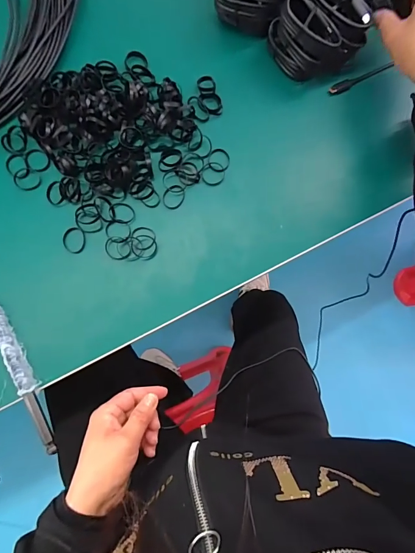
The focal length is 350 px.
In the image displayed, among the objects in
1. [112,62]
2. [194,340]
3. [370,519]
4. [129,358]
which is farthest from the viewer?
[194,340]

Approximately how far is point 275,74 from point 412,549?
0.462 metres

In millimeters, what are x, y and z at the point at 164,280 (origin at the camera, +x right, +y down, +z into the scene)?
(-47, 4, 378)

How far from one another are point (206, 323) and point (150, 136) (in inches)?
26.97

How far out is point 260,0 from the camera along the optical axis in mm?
392

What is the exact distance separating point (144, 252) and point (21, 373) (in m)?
0.177

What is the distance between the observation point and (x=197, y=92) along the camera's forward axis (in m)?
0.412

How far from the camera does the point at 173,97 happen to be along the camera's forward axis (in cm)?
39.8

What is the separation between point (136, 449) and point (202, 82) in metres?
0.414

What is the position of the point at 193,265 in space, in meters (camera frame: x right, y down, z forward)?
(-0.015, -0.012, 0.383)

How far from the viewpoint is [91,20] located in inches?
16.68

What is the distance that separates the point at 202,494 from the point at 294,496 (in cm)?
6.9

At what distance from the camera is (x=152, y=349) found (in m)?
0.916

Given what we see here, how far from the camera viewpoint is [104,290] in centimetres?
38.2

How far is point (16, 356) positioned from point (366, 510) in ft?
1.096

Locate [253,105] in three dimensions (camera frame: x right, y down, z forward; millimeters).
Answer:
(56, -207, 418)

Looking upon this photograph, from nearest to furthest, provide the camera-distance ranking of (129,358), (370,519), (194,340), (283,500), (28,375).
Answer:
1. (370,519)
2. (283,500)
3. (28,375)
4. (129,358)
5. (194,340)

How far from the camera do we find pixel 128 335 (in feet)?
1.218

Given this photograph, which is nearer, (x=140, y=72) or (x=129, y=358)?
(x=140, y=72)

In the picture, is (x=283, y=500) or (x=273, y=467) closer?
(x=283, y=500)

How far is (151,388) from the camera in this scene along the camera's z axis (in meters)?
0.394

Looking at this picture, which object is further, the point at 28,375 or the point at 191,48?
the point at 191,48

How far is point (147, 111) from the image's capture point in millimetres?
394
